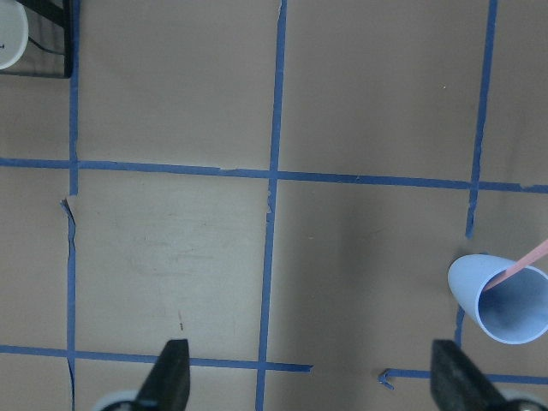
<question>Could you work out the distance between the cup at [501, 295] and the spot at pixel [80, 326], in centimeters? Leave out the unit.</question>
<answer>50.9</answer>
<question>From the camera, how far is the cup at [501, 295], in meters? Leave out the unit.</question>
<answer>0.460</answer>
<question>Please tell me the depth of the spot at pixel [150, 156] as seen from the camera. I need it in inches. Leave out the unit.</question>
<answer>18.7</answer>
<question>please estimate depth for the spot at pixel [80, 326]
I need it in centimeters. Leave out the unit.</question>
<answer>49.5</answer>
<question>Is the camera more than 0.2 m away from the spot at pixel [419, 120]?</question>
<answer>yep</answer>
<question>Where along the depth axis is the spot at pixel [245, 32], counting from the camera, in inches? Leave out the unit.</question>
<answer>18.2</answer>
